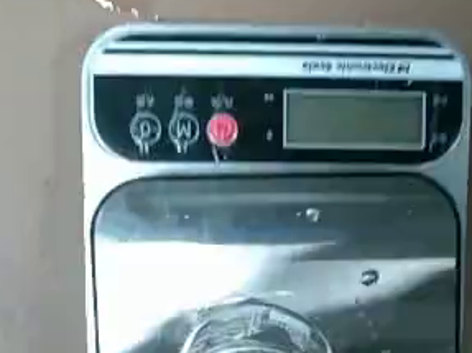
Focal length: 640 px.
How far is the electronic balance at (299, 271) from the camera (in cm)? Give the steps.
True size ≈ 14.6 cm
Edges: (87, 267), (466, 275)
Size in pixels = sqrt((466 - 87)^2 + (275 - 267)^2) = 379 px
Distance = focal length * true size / size in pixels = 640 * 14.6 / 379 = 24.7 cm
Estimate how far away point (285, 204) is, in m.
0.240
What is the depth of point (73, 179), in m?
0.260
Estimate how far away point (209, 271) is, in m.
0.241
